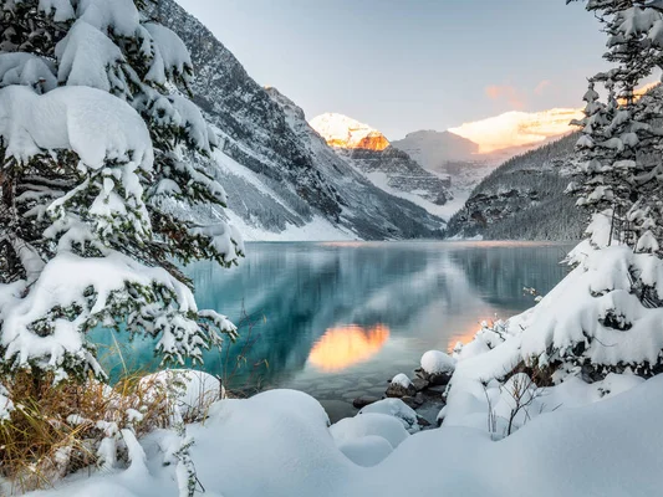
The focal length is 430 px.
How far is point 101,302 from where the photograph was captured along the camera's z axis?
10.5ft

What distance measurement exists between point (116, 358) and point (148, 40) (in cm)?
1488

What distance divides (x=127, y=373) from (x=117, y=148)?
8.13ft

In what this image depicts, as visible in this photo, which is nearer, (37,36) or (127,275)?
(127,275)

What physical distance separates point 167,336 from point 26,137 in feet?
6.99

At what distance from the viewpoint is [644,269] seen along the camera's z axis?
20.3 feet

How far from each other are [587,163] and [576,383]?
902cm

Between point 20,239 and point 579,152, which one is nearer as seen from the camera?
point 20,239

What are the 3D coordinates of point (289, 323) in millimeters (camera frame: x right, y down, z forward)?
(-2676, 4776, 27576)

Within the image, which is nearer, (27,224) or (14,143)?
(14,143)

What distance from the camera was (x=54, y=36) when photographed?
4176 mm

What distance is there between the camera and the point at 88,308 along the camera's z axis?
3.29 m

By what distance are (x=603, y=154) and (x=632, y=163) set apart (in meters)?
1.03

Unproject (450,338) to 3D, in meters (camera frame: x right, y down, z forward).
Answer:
(6.39, 4.83, 23.13)

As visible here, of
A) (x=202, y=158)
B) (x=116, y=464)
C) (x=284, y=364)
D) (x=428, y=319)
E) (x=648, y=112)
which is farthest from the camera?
(x=428, y=319)

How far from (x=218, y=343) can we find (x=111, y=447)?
199 cm

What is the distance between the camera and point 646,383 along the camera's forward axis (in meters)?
4.00

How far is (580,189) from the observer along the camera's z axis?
1615cm

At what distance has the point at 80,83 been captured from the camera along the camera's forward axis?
139 inches

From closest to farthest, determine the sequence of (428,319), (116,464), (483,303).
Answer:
(116,464)
(428,319)
(483,303)

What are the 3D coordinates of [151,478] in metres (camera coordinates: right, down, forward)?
(-1.24, 1.59, 3.02)

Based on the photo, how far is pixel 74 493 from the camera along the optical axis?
2735mm

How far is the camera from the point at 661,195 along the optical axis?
13648 mm
